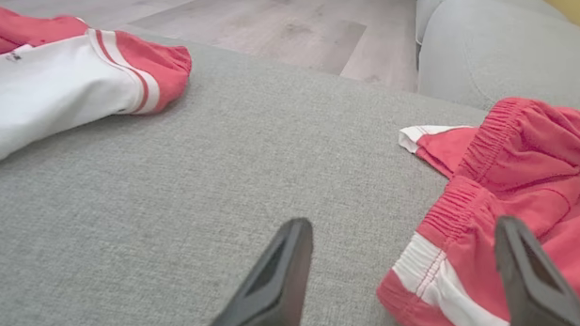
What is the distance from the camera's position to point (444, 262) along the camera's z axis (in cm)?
17.6

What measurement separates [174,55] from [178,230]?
7.24 inches

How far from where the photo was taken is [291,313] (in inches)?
3.39

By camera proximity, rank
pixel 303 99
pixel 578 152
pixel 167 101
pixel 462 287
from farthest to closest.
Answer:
pixel 303 99, pixel 167 101, pixel 578 152, pixel 462 287

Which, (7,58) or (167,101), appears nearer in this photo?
(7,58)

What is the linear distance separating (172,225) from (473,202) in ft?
0.471

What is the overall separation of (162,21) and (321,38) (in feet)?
2.022

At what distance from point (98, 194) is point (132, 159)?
0.034 m

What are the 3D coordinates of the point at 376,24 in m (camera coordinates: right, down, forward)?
(0.461, -0.737, 2.457)

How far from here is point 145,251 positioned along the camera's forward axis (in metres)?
0.223

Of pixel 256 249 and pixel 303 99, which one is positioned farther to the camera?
pixel 303 99

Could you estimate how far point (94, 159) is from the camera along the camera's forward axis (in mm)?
282

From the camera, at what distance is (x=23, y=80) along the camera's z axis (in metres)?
0.291

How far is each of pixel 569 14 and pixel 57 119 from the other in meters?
2.087

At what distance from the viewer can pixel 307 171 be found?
288 mm

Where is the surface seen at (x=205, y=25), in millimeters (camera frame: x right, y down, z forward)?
(-304, -517, 1892)

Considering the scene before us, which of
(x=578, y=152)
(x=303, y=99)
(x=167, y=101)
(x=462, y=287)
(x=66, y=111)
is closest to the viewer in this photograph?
(x=462, y=287)

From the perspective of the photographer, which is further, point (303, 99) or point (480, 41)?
point (480, 41)

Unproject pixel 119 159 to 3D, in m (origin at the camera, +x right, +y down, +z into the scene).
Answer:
(-0.092, -0.001, 0.283)

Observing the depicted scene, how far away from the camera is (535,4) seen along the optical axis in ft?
5.487

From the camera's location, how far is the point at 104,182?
264 mm

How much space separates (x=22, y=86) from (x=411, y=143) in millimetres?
234

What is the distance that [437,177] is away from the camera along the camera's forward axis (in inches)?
11.65
